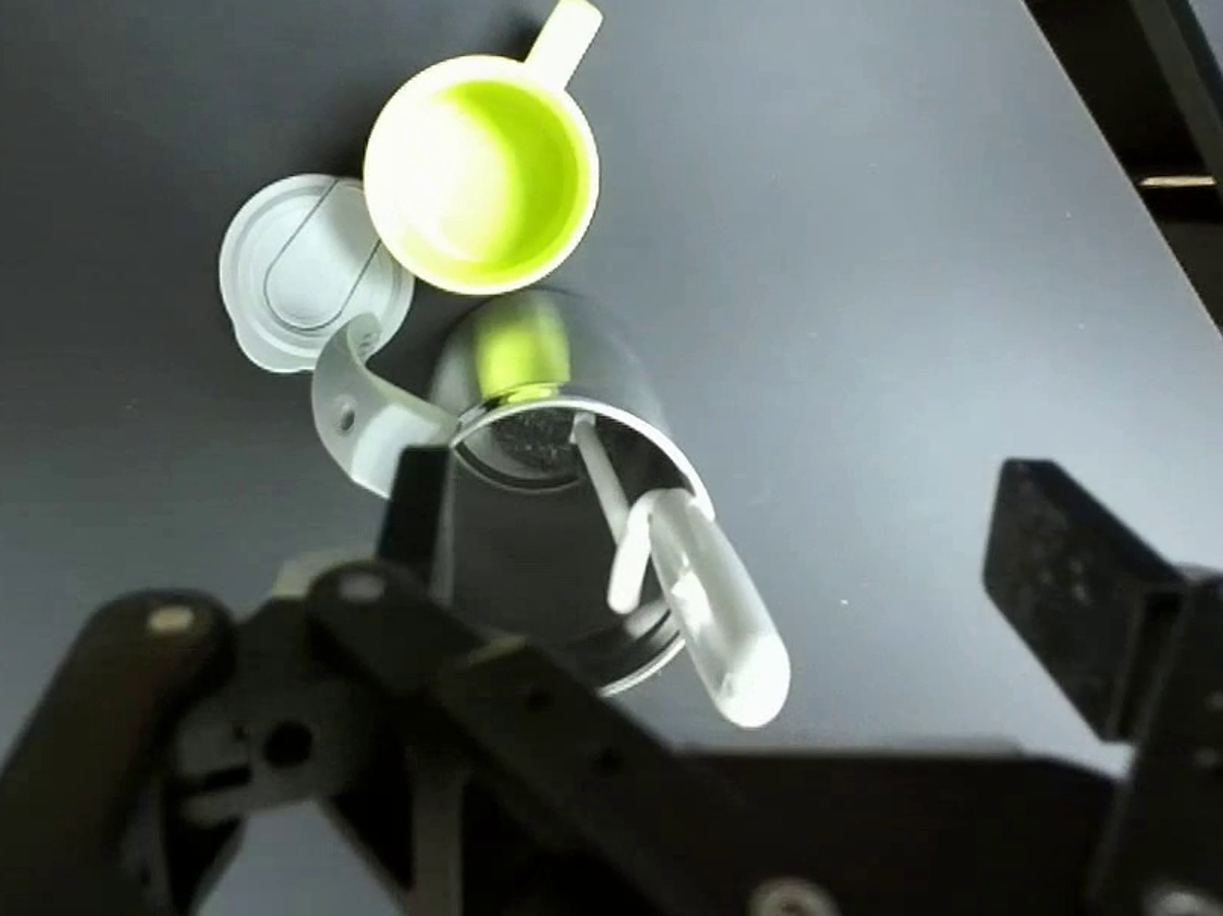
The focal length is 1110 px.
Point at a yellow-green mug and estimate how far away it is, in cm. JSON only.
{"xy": [477, 173], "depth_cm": 48.6}
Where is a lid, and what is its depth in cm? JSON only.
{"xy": [309, 272], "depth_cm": 49.5}
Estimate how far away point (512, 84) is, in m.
0.407
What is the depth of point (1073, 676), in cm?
13.9
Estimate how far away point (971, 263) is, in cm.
50.7
